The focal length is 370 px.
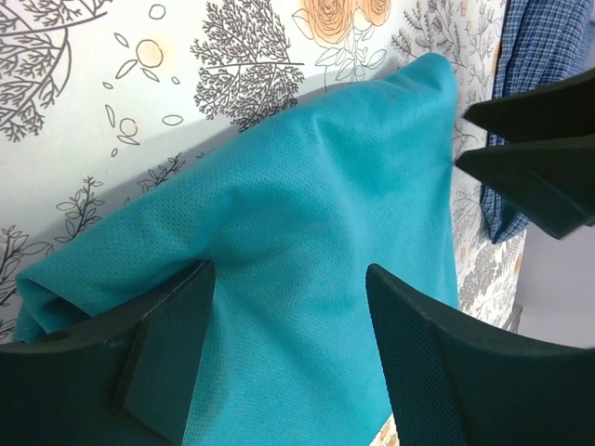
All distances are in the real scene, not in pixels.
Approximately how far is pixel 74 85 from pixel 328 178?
99 mm

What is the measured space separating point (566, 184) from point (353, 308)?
0.149 m

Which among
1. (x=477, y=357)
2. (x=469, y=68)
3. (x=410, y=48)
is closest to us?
(x=477, y=357)

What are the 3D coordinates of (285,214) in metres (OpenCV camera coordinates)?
(-0.002, -0.005, 0.152)

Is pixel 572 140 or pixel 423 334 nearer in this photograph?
pixel 423 334

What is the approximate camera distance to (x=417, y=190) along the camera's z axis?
0.229m

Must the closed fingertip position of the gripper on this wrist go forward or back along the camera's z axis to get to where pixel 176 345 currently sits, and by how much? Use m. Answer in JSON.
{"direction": "back", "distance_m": 0.045}

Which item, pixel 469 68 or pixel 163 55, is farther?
pixel 469 68

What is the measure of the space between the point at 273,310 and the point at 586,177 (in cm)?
19.3

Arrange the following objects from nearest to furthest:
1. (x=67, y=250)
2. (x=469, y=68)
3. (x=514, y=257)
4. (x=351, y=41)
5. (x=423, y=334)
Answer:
1. (x=423, y=334)
2. (x=67, y=250)
3. (x=351, y=41)
4. (x=469, y=68)
5. (x=514, y=257)

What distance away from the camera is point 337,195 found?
0.543 ft

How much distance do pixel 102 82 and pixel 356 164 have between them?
112 millimetres

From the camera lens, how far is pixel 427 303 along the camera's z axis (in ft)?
0.324

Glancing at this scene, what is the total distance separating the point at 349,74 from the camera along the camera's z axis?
196mm

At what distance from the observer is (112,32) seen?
0.367ft

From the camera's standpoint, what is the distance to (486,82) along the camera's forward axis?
13.33 inches

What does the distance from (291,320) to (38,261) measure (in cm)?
10.1

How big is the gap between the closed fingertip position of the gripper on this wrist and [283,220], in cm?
2.1

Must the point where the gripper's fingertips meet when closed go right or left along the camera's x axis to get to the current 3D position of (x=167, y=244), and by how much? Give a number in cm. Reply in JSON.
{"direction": "left", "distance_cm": 3.8}

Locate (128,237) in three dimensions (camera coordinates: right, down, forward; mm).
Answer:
(-50, 3, 112)

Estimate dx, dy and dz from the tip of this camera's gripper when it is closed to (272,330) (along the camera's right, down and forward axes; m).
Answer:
(-0.006, 0.028, 0.013)

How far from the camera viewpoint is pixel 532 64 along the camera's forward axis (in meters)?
0.357

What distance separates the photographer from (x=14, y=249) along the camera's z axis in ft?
0.351

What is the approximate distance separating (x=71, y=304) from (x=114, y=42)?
3.25 inches

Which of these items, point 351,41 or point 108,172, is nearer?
point 108,172

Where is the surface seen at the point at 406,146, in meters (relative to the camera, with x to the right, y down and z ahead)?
(0.063, -0.043, 0.197)

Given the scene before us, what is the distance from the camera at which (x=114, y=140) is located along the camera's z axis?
120 millimetres
